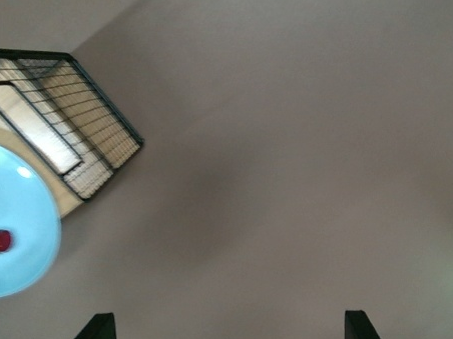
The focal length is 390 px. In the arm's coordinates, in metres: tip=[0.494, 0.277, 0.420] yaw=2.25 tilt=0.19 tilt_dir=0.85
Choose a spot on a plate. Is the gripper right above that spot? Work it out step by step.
Plate: pixel (4, 198)
Spot straight below the gripper: (235, 129)
Error right in the picture ~ -0.242 m
Error up in the picture ~ -0.035 m
Picture right, in the arm's axes = (cos(yaw), sin(yaw)) = (cos(2.25), sin(2.25)) = (-0.628, 0.778)
Picture up, in the arm's axes = (-sin(yaw), cos(yaw)) = (-0.778, -0.628)
Move = error right * picture right + error up * picture up = -0.242 * (-0.628, 0.778) + (-0.035) * (-0.778, -0.628) = (0.179, -0.166) m
Target = tip + move = (0.494, 0.277) + (0.179, -0.166) = (0.673, 0.111) m
Distance to move = sqrt(0.179**2 + (-0.166)**2) = 0.244 m
Lined up (within 0.02 m)? 0.244 >= 0.02, so no
